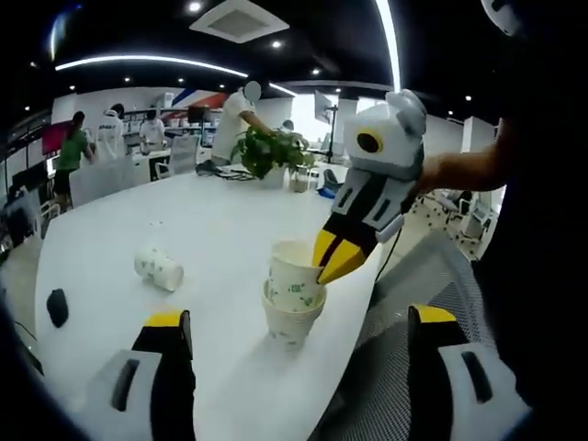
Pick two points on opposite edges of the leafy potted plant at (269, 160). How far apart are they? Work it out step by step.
Actual size ≈ 27.4 cm
Edges: (255, 178), (291, 133)
Size in the image = √((291 − 255)² + (178 − 133)²) = 58 px
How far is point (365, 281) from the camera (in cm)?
38.8
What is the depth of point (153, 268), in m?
0.26
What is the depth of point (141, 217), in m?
0.52
